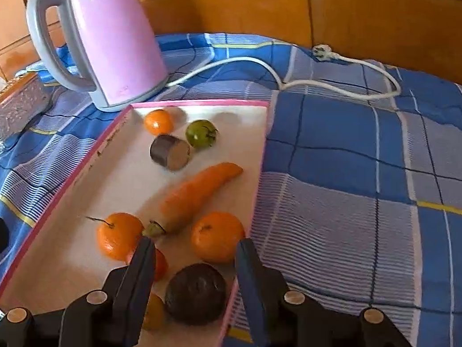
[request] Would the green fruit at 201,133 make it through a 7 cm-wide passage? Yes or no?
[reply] yes
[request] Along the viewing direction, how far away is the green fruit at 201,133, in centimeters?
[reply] 28.9 cm
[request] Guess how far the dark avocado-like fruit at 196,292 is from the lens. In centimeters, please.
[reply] 16.3 cm
